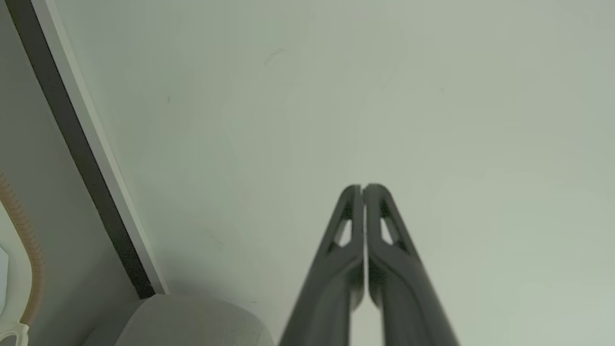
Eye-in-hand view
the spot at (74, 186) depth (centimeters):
69.8
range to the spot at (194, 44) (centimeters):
55.8
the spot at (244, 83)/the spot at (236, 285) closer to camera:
spot at (244, 83)
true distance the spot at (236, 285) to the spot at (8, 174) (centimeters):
45.1
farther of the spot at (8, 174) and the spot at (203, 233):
spot at (203, 233)
